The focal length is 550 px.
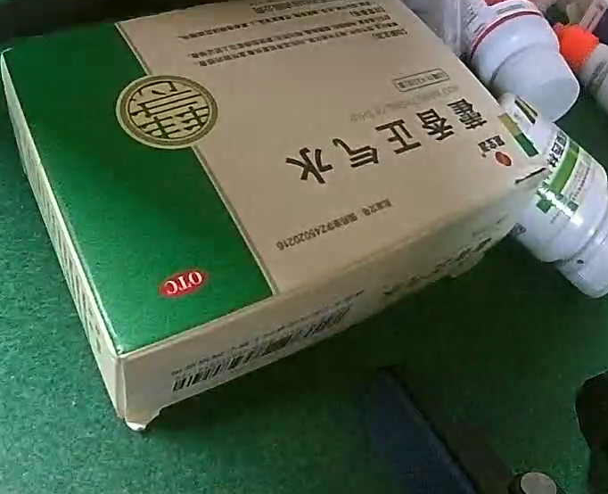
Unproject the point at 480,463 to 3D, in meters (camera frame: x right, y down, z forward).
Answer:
(0.032, 0.036, 0.086)

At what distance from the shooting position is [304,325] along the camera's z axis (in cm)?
10.4

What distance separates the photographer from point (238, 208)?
8.9 centimetres

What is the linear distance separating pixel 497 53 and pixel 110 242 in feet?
0.467

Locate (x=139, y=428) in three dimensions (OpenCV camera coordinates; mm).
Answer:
(-33, 38, 107)

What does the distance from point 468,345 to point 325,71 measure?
78mm

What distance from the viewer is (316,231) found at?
91 millimetres

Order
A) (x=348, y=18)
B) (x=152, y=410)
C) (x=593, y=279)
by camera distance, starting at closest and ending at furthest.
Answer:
(x=152, y=410)
(x=348, y=18)
(x=593, y=279)

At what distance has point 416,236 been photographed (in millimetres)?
97

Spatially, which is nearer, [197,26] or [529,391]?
[197,26]

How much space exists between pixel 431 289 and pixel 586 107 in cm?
13.1

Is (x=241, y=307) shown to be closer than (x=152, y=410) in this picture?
Yes

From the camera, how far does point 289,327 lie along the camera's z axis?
100mm

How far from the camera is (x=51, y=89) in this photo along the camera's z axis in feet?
0.300

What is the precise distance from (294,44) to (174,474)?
94 millimetres

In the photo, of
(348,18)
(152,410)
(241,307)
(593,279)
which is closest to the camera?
(241,307)

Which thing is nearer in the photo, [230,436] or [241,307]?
[241,307]

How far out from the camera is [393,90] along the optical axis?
0.113 meters

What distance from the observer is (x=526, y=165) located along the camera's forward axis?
11.4 centimetres

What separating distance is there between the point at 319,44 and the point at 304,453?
3.48 inches

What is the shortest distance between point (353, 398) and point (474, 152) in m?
0.060

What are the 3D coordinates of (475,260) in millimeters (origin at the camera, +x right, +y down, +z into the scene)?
(48, 4, 146)

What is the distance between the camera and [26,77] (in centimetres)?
9.1
